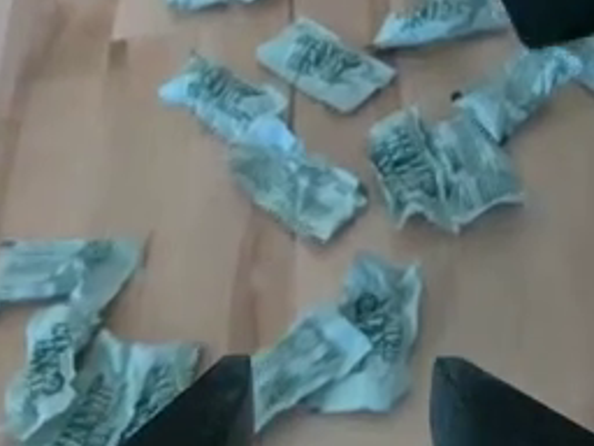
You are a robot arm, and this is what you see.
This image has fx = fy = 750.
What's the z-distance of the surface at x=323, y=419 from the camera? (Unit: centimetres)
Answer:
23.2 centimetres, roughly.
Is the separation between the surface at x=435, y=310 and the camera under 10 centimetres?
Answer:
No
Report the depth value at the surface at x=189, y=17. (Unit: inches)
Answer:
It's 14.1 inches away.
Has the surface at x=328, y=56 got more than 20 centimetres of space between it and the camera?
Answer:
Yes
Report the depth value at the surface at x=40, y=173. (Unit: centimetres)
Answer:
The surface at x=40, y=173 sits about 31.0 centimetres away.
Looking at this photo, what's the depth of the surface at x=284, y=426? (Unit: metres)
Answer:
The camera is 0.232 metres from the surface at x=284, y=426.
